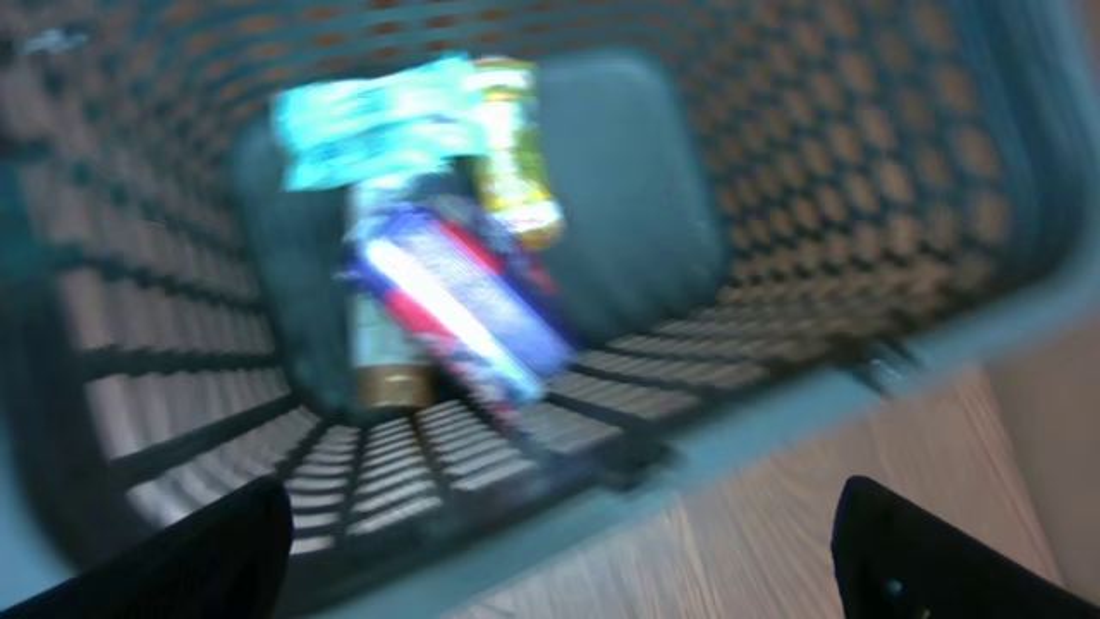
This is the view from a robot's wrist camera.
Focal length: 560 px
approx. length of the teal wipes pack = 0.132 metres
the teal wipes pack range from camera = 0.380 metres
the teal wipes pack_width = 0.072 metres
